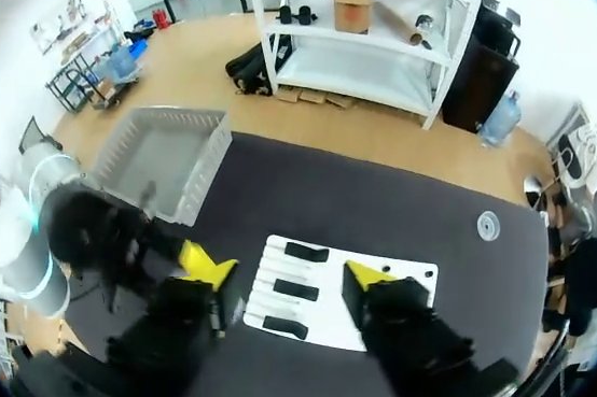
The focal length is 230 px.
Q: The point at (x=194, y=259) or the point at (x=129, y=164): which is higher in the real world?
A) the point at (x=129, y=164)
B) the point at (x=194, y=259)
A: B
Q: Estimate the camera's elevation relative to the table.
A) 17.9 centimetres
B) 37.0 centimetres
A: B
